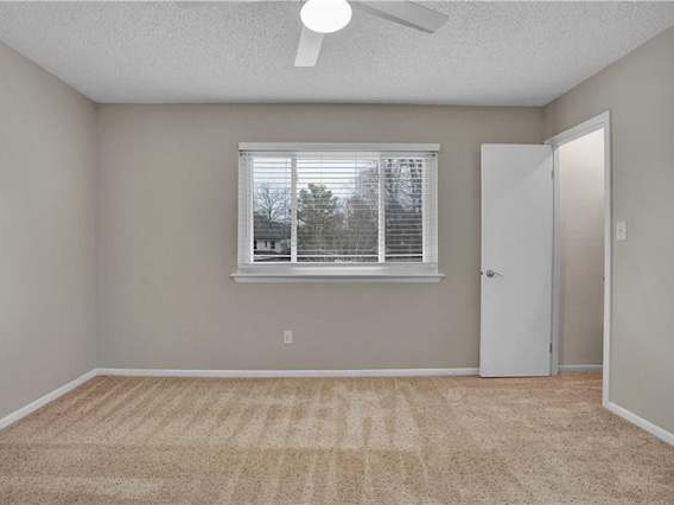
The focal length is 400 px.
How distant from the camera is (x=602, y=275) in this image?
3851 millimetres

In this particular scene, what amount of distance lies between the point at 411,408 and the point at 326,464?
95cm

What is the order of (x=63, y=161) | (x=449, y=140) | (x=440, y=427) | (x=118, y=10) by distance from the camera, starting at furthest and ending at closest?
1. (x=449, y=140)
2. (x=63, y=161)
3. (x=440, y=427)
4. (x=118, y=10)

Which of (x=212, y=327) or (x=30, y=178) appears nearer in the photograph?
(x=30, y=178)

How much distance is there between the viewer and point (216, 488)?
6.24 ft

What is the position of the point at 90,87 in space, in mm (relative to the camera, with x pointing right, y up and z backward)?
(-1991, 1337, -3175)

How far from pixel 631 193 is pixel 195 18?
2936 millimetres

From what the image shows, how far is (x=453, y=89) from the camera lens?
10.8 feet

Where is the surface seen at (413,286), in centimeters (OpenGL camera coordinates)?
(69, -30, -364)

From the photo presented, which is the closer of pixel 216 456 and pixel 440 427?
pixel 216 456

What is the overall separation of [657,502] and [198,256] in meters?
3.36

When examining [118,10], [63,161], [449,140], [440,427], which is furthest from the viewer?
[449,140]

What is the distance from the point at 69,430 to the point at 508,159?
389cm

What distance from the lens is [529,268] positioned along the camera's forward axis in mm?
3594

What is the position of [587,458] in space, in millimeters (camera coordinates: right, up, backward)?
(1372, -1128, -2247)

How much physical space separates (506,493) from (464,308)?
1920 millimetres

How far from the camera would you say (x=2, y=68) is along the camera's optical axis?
2473 millimetres

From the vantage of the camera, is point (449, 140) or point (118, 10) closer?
point (118, 10)

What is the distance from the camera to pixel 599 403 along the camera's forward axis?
3014 millimetres

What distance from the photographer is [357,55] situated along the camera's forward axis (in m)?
2.71

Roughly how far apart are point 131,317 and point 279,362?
1.39 meters

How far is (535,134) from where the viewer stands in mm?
3725

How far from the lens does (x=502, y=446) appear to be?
7.72 feet
